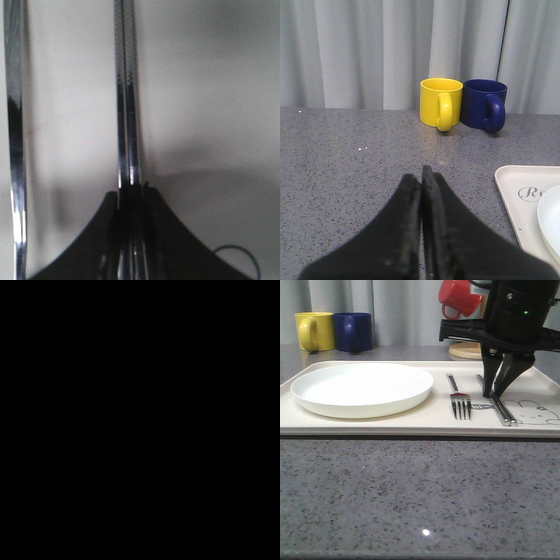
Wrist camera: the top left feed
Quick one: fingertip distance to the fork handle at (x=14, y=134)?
around 2.5 inches
